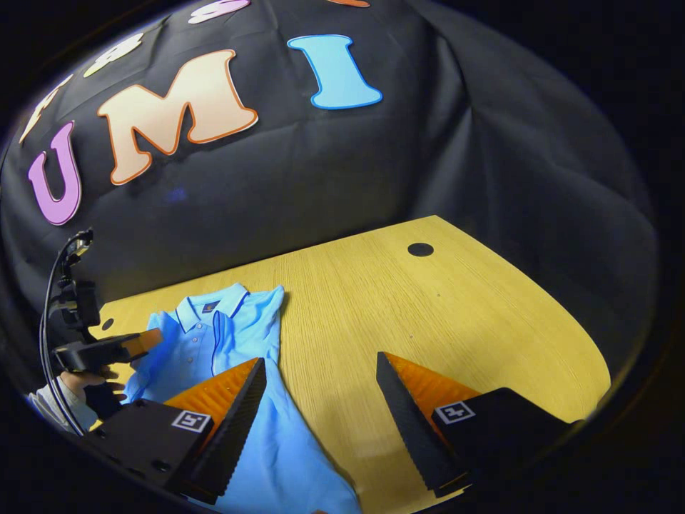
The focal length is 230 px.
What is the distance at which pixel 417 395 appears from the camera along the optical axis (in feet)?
0.29

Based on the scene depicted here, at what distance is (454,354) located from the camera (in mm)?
242

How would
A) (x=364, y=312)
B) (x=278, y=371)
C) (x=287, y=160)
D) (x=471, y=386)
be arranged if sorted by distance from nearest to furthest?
(x=471, y=386) < (x=278, y=371) < (x=364, y=312) < (x=287, y=160)

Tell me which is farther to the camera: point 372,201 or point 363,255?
point 372,201

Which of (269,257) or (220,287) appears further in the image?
(269,257)

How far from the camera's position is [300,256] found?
1.659ft

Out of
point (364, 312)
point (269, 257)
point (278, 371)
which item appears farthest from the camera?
point (269, 257)

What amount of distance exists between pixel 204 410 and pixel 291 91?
0.55 metres

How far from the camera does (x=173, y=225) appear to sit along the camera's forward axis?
15.62 inches

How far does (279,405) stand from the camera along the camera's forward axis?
202 mm

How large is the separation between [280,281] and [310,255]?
0.338ft

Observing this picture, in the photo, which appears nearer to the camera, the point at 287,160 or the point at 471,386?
the point at 471,386

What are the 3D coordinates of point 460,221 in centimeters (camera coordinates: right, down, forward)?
(39.1, -13.2, 67.4)

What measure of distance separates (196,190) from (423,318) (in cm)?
49.2

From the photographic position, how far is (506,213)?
604 millimetres

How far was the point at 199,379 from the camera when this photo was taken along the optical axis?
0.23 metres

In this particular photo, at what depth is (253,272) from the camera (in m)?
0.47

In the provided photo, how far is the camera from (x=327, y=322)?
326mm

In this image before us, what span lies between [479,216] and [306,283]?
25.82 inches

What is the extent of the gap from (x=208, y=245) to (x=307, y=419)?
44.3 centimetres

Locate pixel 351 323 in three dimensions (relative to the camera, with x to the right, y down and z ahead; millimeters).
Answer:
(14, 108, 319)

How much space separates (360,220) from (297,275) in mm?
224

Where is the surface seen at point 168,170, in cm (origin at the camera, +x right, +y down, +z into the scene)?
(-34.7, -20.5, 33.2)
